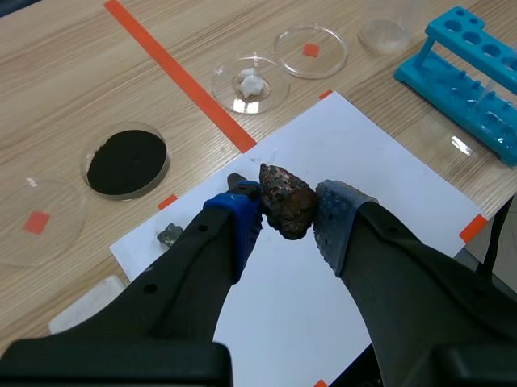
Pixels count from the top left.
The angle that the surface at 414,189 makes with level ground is 0°.
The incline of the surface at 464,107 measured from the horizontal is 4°.
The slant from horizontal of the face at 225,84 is 1°.
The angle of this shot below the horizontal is 63°.
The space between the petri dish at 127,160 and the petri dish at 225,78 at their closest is 79 mm.
